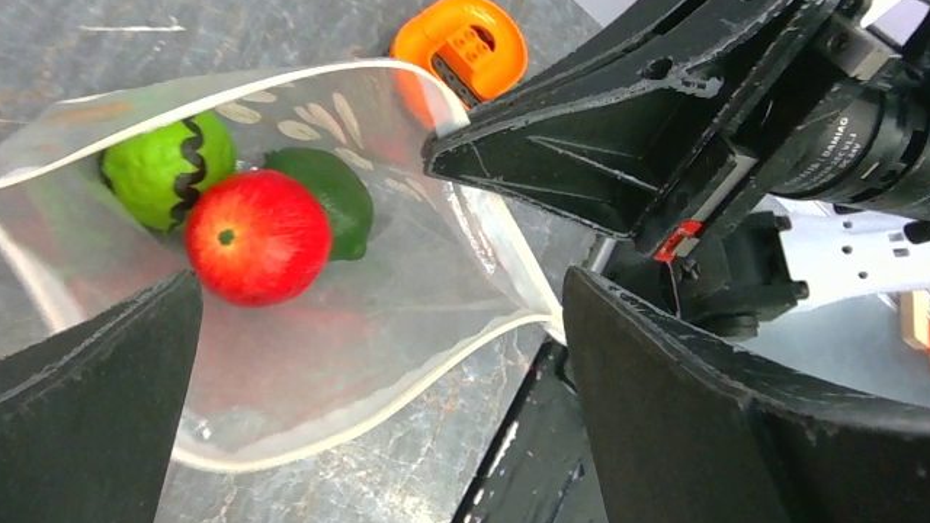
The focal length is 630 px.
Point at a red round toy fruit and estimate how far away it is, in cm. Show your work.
Position in the image: (256, 225)
Opposite edges: (228, 178), (288, 299)
Apparent span = sqrt((288 - 228)^2 + (299 - 178)^2) = 135 px
Real span ≈ 7.1 cm
Depth = focal length * real span / apparent span = 630 * 7.1 / 135 = 33.1 cm
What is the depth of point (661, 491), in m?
0.095
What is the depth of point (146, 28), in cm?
45.4
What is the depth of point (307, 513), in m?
0.387
